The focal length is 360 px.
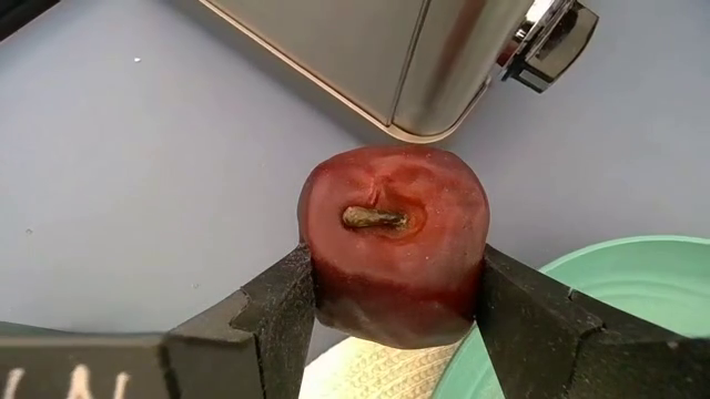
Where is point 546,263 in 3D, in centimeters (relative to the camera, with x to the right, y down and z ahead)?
(10.4, 3.3, 19.8)

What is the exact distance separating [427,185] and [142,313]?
0.531ft

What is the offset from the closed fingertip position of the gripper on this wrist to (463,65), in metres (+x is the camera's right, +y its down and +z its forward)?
(0.029, -0.070, 0.023)

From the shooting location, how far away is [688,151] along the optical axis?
0.227 meters

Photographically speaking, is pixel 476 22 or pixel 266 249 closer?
pixel 476 22

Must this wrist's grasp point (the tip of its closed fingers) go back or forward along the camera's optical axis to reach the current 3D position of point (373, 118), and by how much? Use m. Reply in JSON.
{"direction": "forward", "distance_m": 0.075}

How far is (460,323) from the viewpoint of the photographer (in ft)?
0.321

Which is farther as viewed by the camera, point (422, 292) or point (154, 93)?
point (154, 93)

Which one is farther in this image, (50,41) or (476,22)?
(50,41)

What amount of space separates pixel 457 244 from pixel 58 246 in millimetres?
206

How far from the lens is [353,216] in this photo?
0.331 ft

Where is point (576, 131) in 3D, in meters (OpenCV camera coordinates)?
(0.138, -0.046, 0.226)

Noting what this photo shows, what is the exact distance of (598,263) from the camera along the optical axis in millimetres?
165

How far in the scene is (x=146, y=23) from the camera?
0.233 metres

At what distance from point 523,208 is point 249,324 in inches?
7.35

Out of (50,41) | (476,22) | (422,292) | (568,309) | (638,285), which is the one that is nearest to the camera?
(568,309)

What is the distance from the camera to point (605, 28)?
256mm

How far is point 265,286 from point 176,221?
0.143 m

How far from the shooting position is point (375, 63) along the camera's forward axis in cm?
15.1

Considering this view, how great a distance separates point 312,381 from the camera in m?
0.174

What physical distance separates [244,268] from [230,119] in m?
0.090

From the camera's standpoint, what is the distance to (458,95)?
0.495 ft

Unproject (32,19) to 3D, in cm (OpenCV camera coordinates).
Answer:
(-21.1, -11.9, 23.1)

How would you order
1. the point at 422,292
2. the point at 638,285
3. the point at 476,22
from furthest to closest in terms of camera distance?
the point at 638,285
the point at 476,22
the point at 422,292

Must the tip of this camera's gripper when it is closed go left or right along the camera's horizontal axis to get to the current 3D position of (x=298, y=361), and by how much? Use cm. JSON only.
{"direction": "left", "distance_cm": 2.4}

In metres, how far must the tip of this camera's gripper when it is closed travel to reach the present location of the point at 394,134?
0.092

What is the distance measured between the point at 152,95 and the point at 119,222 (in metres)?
0.079
